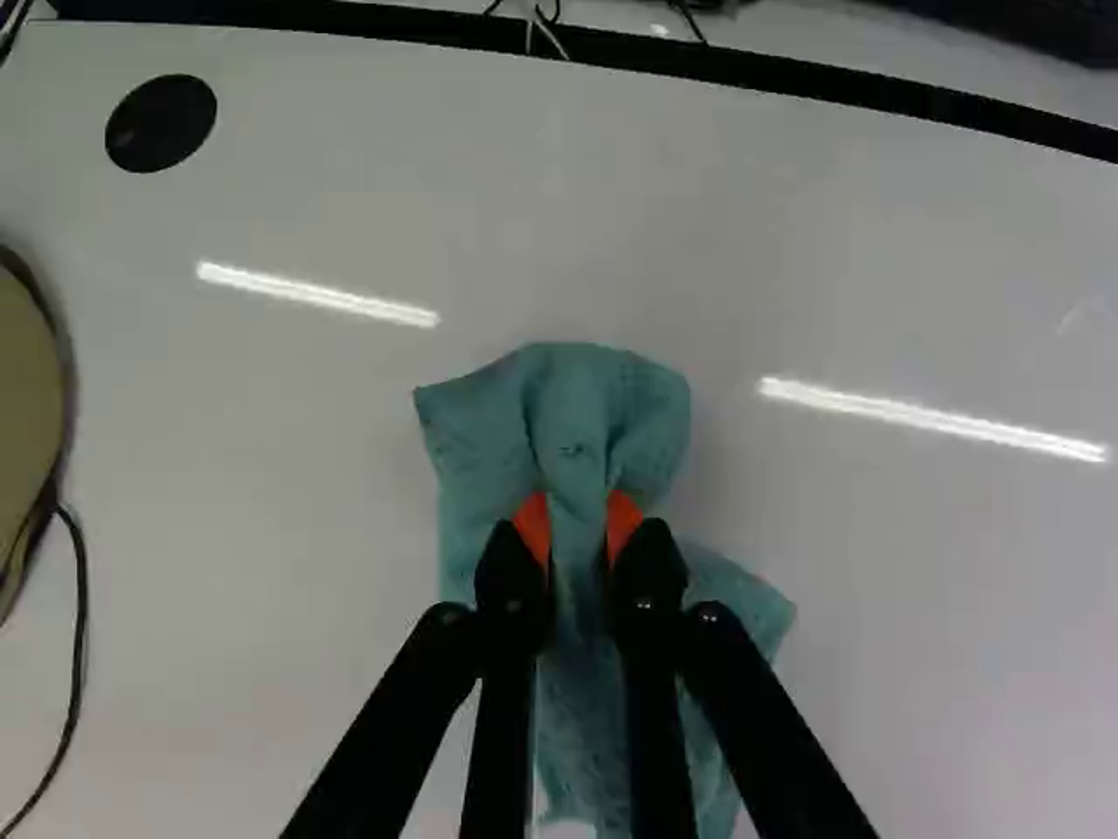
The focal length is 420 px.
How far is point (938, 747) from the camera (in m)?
0.226
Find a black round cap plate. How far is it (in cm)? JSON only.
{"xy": [161, 123], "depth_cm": 29.8}
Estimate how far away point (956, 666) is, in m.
0.234
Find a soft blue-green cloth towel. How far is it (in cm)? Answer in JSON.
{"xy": [568, 420], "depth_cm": 14.9}
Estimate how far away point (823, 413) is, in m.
0.261
